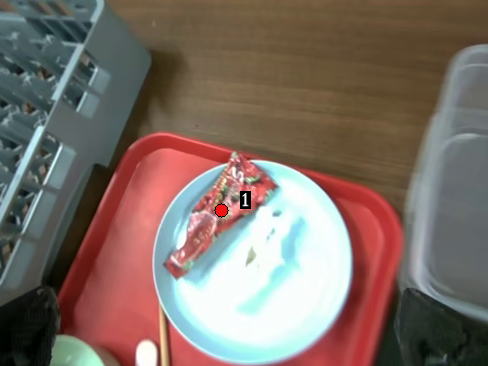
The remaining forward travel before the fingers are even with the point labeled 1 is 23 cm.
